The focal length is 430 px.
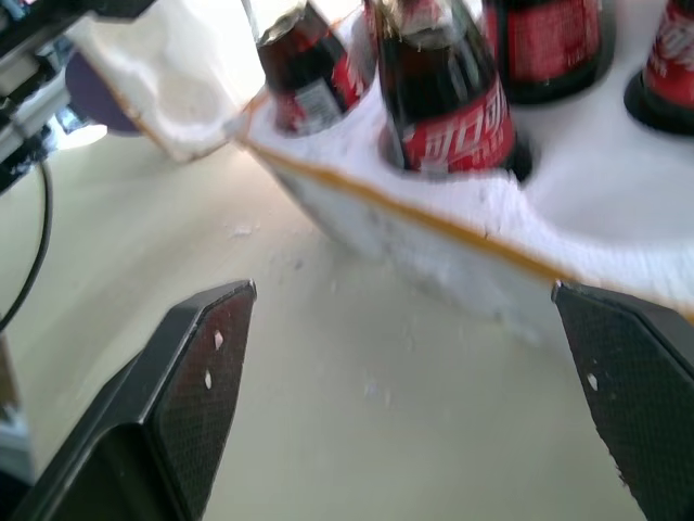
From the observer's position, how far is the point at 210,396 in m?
0.074

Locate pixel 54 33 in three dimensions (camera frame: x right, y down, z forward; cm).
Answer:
(-12.7, -10.0, 18.7)

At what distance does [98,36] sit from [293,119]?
260mm

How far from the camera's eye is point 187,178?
1.448 feet

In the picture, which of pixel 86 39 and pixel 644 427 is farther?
pixel 86 39

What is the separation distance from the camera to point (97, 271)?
0.403 meters

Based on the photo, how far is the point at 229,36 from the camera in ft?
1.346

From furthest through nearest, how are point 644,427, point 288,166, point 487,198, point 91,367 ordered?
point 91,367 → point 288,166 → point 487,198 → point 644,427

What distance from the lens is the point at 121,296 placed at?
36.9cm

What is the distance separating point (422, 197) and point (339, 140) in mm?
63

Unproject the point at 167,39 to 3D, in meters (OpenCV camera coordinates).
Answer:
(-0.161, -0.204, 0.392)

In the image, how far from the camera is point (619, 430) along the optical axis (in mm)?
77

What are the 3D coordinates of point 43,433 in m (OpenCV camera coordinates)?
(-0.227, 0.132, 0.322)

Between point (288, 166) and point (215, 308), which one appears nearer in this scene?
point (215, 308)

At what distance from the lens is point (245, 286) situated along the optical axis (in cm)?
9.8

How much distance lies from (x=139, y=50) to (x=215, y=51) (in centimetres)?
6.8

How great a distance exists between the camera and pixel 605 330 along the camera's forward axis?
0.080 meters

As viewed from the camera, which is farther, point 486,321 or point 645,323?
point 486,321

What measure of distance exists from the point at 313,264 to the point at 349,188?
0.375ft

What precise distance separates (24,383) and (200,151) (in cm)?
27.1

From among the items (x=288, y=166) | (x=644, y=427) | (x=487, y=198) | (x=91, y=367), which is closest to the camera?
(x=644, y=427)

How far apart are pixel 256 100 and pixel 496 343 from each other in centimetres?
20.5

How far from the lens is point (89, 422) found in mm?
55
